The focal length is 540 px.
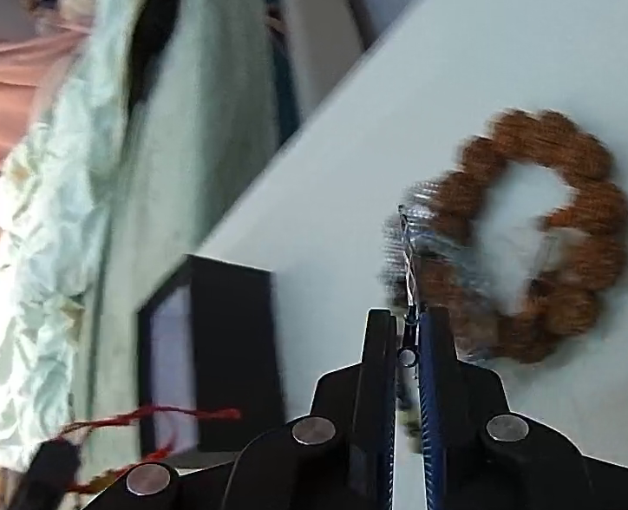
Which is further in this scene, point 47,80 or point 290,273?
point 47,80

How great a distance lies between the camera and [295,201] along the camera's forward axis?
1.092 ft

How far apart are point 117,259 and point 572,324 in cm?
67.1

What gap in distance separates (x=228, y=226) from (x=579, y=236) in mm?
298

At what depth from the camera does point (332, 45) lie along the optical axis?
853 mm

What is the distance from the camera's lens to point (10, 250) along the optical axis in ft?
4.722

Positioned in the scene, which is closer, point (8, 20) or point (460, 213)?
point (460, 213)

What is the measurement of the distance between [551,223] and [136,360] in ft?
0.995

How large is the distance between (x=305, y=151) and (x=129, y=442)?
1.320ft

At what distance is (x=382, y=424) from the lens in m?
0.087

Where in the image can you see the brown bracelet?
(545,234)

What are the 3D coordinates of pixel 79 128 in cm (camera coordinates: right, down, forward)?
(-58.9, -29.0, 120.9)

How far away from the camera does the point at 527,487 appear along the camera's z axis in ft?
0.218

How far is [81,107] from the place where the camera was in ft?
3.952

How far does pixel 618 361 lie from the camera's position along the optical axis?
14.8 centimetres

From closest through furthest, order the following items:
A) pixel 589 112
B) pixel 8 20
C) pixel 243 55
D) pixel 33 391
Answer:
1. pixel 589 112
2. pixel 243 55
3. pixel 33 391
4. pixel 8 20

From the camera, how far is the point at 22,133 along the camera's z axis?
205.3 cm

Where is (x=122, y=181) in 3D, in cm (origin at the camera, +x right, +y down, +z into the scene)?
(-29.7, -10.5, 78.4)
